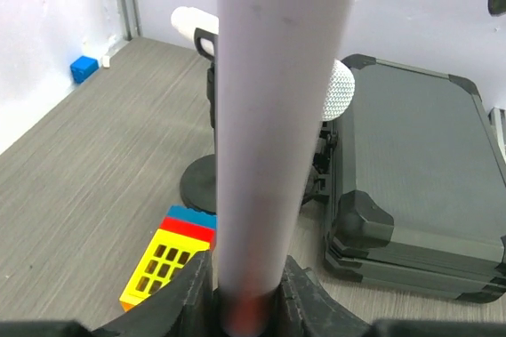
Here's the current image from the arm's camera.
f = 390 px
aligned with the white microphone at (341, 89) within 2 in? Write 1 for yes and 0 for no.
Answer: 0
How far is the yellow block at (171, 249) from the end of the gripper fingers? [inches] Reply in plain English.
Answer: Approximately 11.6 in.
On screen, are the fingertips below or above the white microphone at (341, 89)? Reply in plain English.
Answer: In the image, the fingertips are below the white microphone at (341, 89).
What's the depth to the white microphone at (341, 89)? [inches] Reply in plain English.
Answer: The white microphone at (341, 89) sits about 10.1 in away.
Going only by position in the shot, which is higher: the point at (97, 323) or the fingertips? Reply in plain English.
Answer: The fingertips are higher in the shot.
